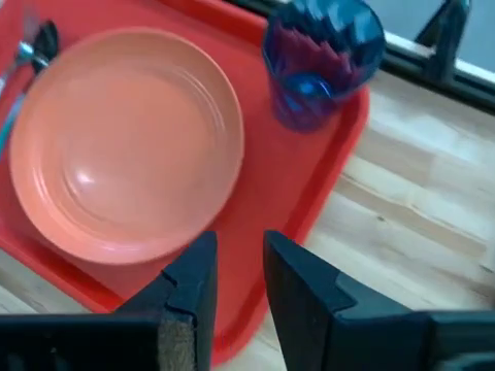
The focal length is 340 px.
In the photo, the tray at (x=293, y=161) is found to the right of the gripper.
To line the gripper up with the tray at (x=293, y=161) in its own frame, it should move 3.0 in to the right and 1.7 in down.
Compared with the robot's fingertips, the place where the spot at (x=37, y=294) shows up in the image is lower.
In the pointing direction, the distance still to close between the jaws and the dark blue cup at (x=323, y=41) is 8.7 in.
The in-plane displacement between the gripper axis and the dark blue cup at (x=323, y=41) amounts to 3.4 in to the right and 2.8 in up.
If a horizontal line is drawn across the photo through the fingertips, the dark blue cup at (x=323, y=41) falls above it.
